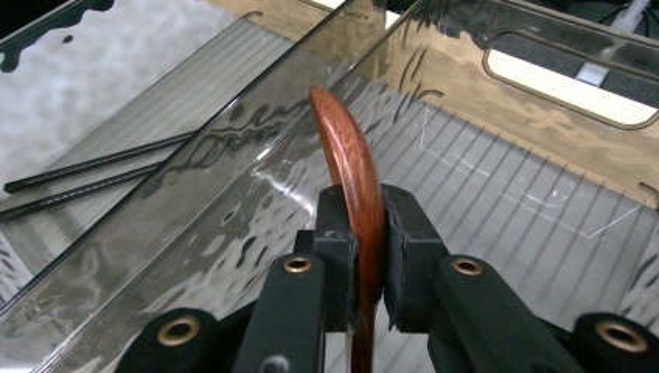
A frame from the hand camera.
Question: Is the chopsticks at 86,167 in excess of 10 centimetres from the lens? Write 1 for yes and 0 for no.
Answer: 1

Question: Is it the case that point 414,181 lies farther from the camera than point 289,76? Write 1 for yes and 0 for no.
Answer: 1

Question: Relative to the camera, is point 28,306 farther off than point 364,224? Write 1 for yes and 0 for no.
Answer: 1

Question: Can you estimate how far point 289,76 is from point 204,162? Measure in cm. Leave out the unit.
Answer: 5.7

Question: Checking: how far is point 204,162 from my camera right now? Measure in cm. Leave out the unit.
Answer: 14.6

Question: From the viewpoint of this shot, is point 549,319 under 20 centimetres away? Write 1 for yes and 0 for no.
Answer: 1

